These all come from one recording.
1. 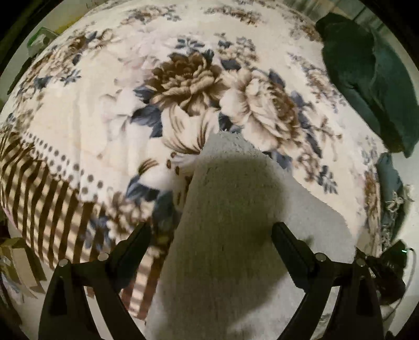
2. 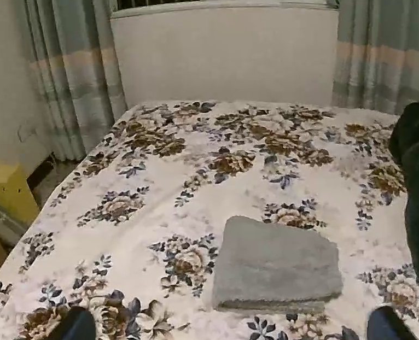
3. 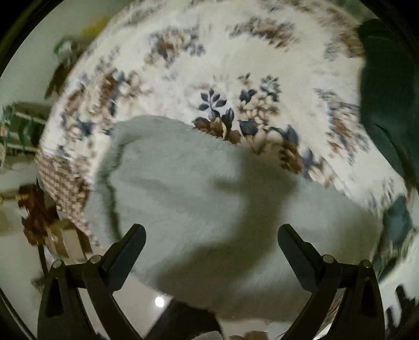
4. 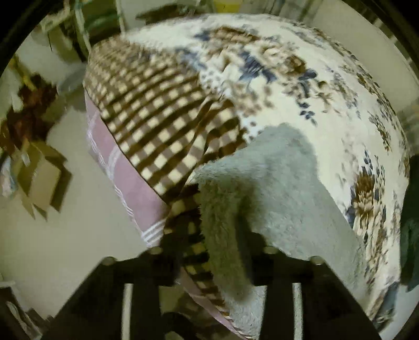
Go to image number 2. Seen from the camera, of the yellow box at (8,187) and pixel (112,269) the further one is the yellow box at (8,187).
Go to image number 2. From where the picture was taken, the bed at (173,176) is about 1.212 m away.
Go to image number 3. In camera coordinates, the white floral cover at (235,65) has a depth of 0.328 m.
